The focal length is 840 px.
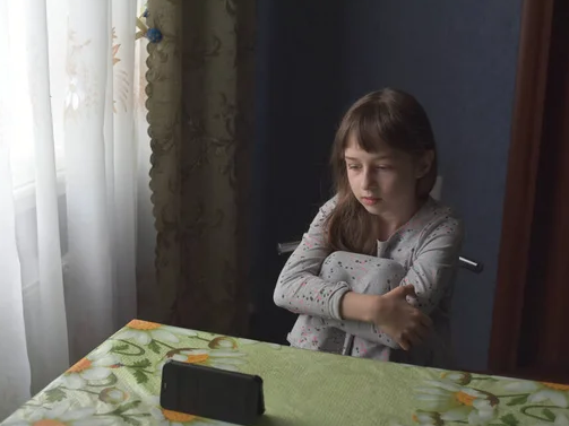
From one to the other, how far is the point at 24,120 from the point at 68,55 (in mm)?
169

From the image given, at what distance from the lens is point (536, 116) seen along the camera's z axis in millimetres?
2629

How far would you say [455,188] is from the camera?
9.05ft

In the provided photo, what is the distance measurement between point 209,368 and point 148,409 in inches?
3.8

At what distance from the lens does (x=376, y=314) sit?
1.34m

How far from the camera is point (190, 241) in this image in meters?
2.33

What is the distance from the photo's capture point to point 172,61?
205 centimetres

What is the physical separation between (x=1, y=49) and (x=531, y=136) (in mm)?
1706

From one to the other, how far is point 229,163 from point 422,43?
819 millimetres

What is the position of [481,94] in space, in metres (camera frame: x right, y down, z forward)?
(0.63, -0.38, 2.69)

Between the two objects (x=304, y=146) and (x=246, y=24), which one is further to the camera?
(x=304, y=146)

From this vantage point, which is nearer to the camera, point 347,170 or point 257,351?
point 257,351

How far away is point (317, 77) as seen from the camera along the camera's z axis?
279 cm

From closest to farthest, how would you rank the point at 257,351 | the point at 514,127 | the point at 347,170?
the point at 257,351
the point at 347,170
the point at 514,127

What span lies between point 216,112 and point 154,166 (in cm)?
28

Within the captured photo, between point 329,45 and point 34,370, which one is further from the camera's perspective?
point 329,45

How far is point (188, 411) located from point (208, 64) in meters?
1.32

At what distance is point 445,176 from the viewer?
276cm

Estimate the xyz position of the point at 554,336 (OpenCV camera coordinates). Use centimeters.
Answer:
(93, 42, 288)

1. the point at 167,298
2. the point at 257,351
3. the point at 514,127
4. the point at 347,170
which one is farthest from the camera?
the point at 514,127

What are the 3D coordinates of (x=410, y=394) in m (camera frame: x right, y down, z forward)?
(0.18, 0.25, 1.18)

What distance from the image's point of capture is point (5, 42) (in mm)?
1524

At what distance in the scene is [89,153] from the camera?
1.80 m
